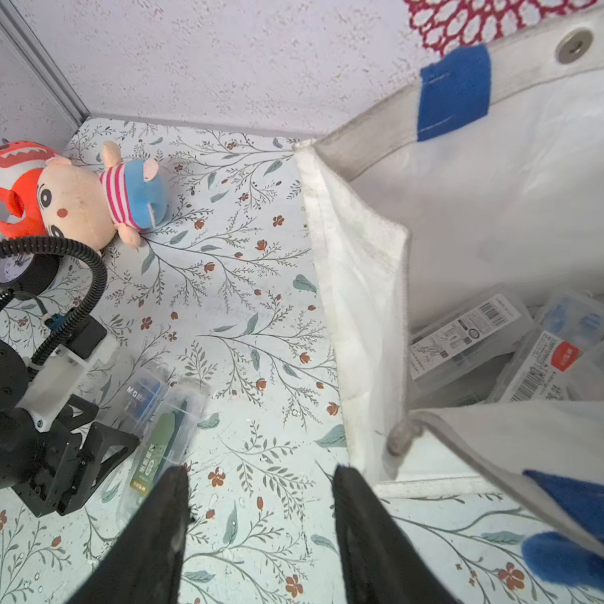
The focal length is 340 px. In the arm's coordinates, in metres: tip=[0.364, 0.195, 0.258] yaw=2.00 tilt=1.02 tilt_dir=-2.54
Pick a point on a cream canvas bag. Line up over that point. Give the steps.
Cream canvas bag: pixel (567, 183)
Going straight down, the gripper lands at: (337, 504)
Error right in the picture ~ 0.188 m
Error up in the picture ~ 0.177 m
Picture right, in the arm's axes = (cos(yaw), sin(yaw)) = (cos(2.00), sin(2.00)) = (-0.416, 0.909)
Picture up, in the arm's axes = (-sin(yaw), cos(yaw)) = (-0.909, -0.416)
Move = error right * picture right + error up * picture up = 0.188 * (-0.416, 0.909) + 0.177 * (-0.909, -0.416) = (-0.239, 0.097) m
New position = tip + move = (0.364, 0.195) + (-0.239, 0.097) = (0.125, 0.292) m
Distance to move = sqrt((-0.239)**2 + 0.097**2) = 0.258 m
Lined up before moving (within 0.02 m)? 0.258 >= 0.02, so no
